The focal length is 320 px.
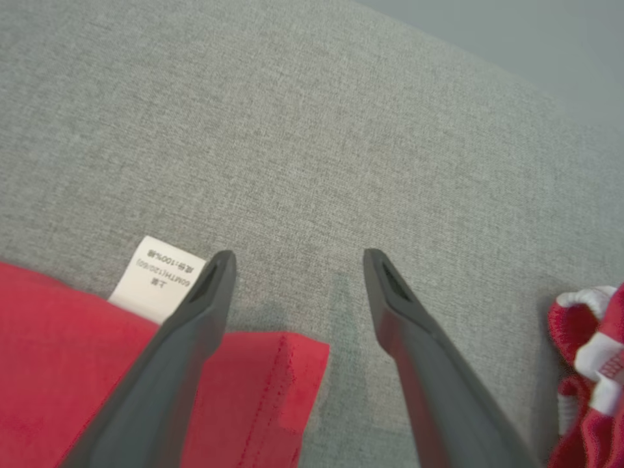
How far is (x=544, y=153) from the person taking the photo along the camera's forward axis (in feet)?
0.685

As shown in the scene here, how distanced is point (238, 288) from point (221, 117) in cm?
8.0

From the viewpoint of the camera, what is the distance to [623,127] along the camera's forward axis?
0.255 meters

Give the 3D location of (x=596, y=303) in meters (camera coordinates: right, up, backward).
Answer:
(0.126, -0.031, -0.147)

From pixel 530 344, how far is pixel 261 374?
134 mm

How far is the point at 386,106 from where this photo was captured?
180mm

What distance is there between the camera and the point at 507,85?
22.6 centimetres

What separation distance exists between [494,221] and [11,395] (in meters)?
0.222

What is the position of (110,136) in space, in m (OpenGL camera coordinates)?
(-0.085, 0.042, -0.128)

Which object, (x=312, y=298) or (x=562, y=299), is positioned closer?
(x=312, y=298)

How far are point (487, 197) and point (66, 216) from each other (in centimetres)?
20.2

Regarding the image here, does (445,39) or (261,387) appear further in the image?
(445,39)

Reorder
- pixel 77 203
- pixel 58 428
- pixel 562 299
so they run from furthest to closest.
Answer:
1. pixel 562 299
2. pixel 77 203
3. pixel 58 428

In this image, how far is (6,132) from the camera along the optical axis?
11.6 cm

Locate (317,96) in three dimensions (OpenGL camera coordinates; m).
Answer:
(0.003, 0.072, -0.167)

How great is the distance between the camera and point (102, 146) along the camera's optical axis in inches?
4.95

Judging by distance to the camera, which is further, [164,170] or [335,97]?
[335,97]

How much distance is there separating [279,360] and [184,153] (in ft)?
0.310

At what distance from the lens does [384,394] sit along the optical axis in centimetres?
13.5

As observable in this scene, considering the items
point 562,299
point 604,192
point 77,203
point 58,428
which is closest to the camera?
point 58,428

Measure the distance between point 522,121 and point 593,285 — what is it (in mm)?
108

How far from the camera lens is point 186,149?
13.6cm

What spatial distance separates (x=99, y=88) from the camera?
13.2 centimetres
